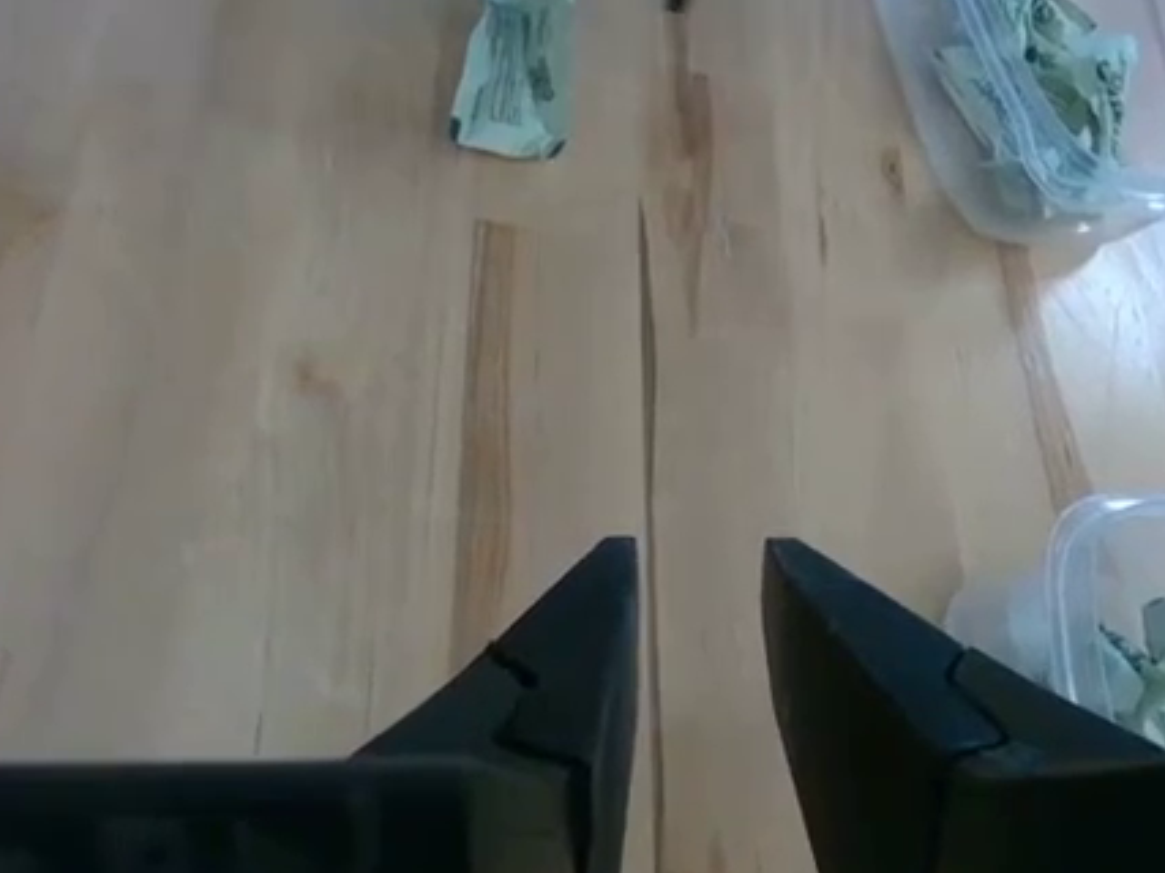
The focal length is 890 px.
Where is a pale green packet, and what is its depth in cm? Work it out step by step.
Location: (517, 80)
Edges: (469, 54), (572, 64)
Span in the image = √((572 - 469)² + (64 - 54)²) = 103 px
True span ≈ 2.8 cm
Distance = focal length · true span / span in the image = 890 · 2.8 / 103 = 24.2 cm
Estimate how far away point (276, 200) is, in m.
0.205
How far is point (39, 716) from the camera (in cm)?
15.6
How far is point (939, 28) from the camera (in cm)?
29.9
